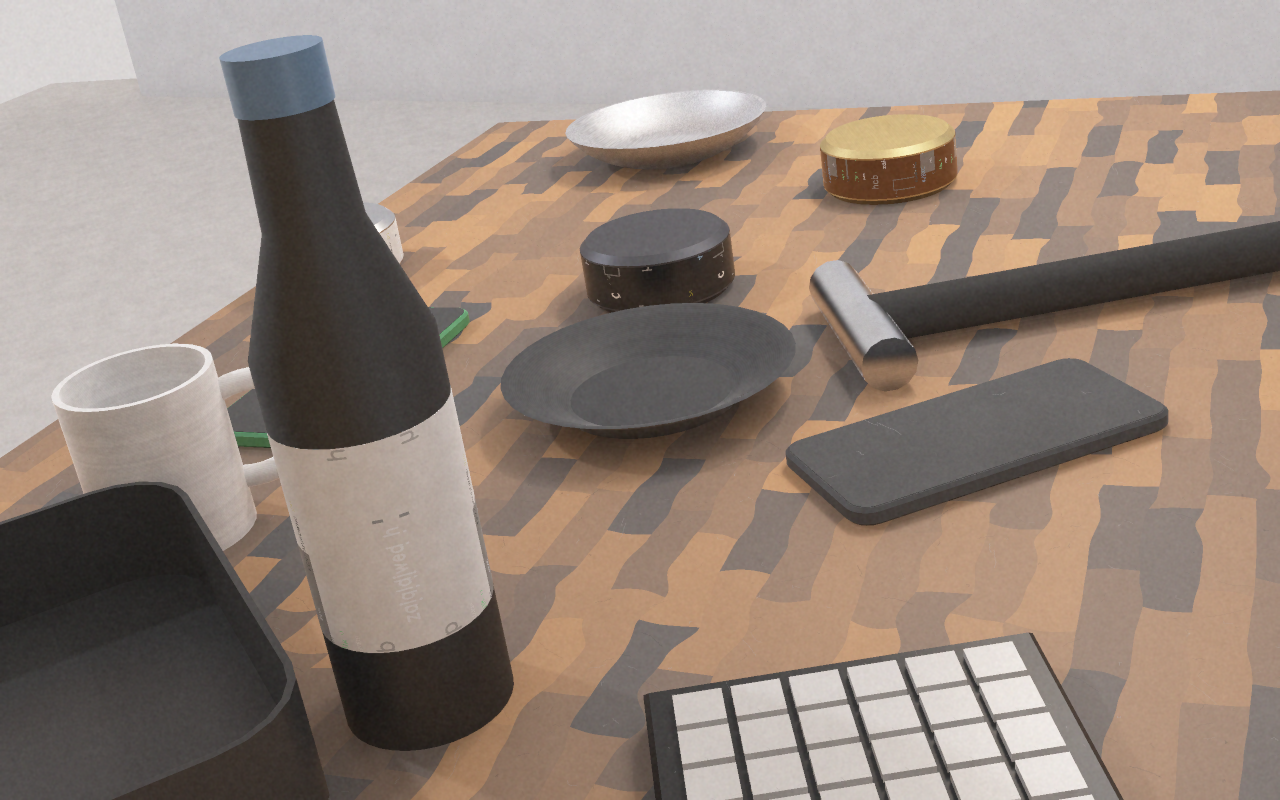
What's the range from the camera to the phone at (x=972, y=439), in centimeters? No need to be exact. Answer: 64 cm
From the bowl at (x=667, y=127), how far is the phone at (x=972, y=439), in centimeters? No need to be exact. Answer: 58 cm
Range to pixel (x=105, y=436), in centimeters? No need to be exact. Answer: 62 cm
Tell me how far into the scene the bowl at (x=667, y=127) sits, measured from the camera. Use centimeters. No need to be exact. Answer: 115 cm
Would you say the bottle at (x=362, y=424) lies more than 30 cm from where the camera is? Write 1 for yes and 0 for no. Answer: 1
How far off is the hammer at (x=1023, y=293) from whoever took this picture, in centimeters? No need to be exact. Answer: 74 cm
